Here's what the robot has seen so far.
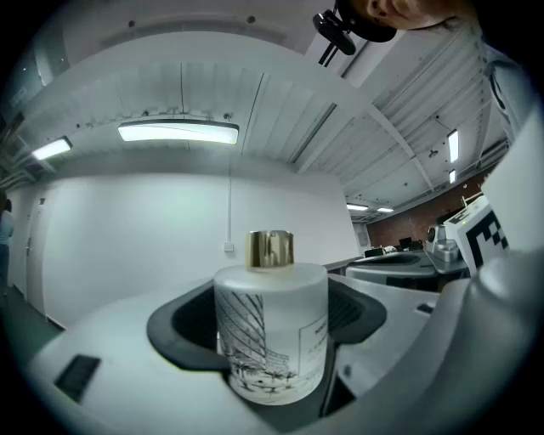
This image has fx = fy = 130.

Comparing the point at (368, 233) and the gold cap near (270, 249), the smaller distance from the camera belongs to the gold cap near (270, 249).
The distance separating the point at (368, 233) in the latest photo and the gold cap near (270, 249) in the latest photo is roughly 7.37 metres.
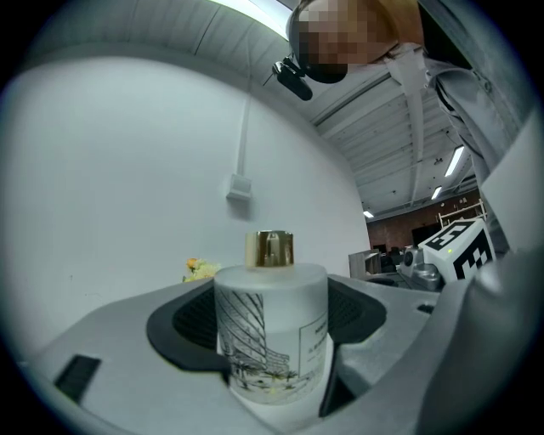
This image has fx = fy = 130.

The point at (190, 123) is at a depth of 0.42 metres.
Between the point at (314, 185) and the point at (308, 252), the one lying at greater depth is the point at (314, 185).
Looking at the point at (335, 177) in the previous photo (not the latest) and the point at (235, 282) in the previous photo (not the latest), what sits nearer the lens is the point at (235, 282) in the previous photo (not the latest).
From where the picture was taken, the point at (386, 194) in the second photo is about 3.04 metres away.
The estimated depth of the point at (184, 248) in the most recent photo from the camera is 0.34 metres.
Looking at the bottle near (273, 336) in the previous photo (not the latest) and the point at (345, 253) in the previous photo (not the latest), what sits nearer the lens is the bottle near (273, 336) in the previous photo (not the latest).
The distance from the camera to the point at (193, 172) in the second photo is 0.40 metres.
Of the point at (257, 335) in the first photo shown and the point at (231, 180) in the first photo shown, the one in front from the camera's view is the point at (257, 335) in the first photo shown.
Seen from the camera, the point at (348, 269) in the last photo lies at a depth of 0.97 metres.
